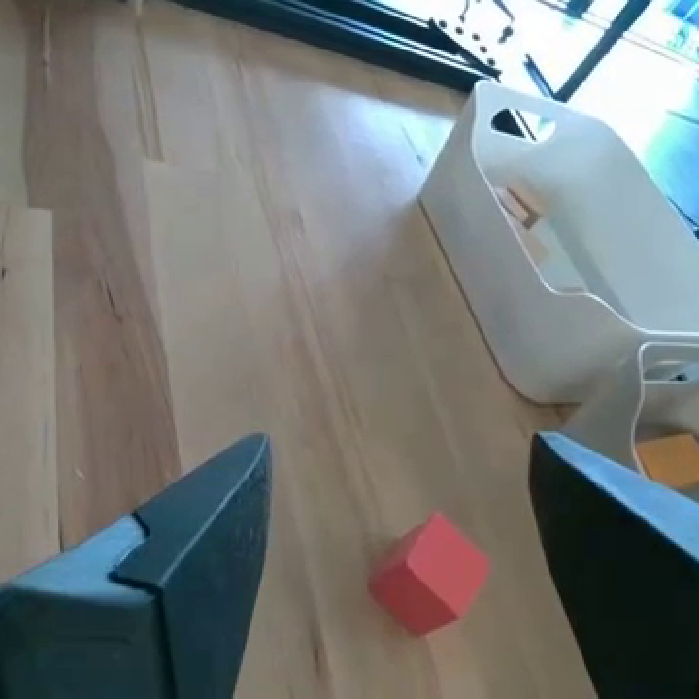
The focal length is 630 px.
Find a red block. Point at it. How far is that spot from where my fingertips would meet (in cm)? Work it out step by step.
Where the fingertips would meet: at (409, 459), depth ≈ 10.9 cm
Red block: at (428, 579), depth ≈ 23.1 cm
Forward = object depth − fingertip depth = 23.1 − 10.9 = 12.2 cm
Right of the fingertips ≈ 1.9 cm
Down from the fingertips ≈ 6.5 cm
Distance = √(forward² + right² + down²) = √(12.2² + 1.9² + 6.5²) = 14.0 cm
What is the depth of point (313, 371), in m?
0.302
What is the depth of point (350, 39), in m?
0.505
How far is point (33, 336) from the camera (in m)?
0.248
